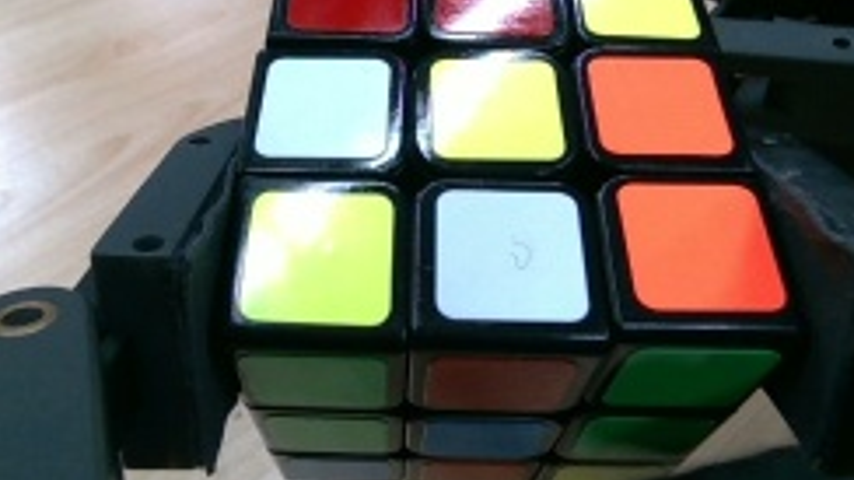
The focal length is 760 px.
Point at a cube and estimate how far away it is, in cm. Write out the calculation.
Pixel: (498, 106)
Edge pixels: (236, 209), (771, 233)
Span in pixels = sqrt((771 - 236)**2 + (233 - 209)**2) = 536 px
Physical span ~ 5.4 cm
Depth = focal length * physical span / span in pixels = 760 * 5.4 / 536 = 7.7 cm
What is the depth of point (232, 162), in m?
0.086
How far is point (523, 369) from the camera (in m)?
0.073
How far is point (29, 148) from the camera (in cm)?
29.4
